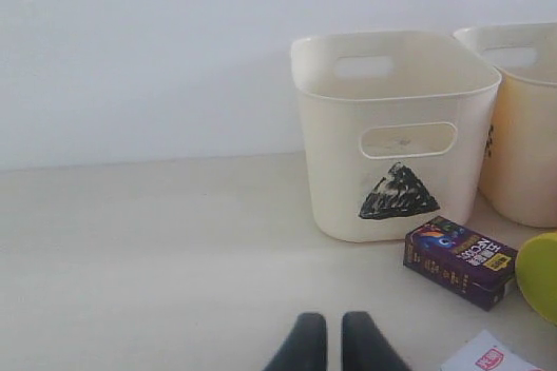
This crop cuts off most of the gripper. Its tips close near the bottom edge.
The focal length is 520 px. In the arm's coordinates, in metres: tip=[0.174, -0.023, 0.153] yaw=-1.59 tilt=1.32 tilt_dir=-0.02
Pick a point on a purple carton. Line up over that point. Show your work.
Purple carton: at (460, 261)
Spot straight below the gripper: below the image
Error right in the image ≈ 0.094 m
Error up in the image ≈ 0.236 m
Image right, in the arm's axes = (cos(yaw), sin(yaw)) = (cos(-1.59), sin(-1.59)) = (-0.019, -1.000)
Image up, in the arm's axes = (-sin(yaw), cos(yaw)) = (1.000, -0.019)
Move = error right · image right + error up · image up = 0.094 · (-0.019, -1.000) + 0.236 · (1.000, -0.019) = (0.234, -0.098) m
Goal = tip + move = (0.174, -0.023) + (0.234, -0.098) = (0.408, -0.121) m
Length of the move = √(0.234² + (-0.098)²) = 0.254 m
Lined up before the move (within 0.02 m)? 0.254 ≥ 0.02, so no
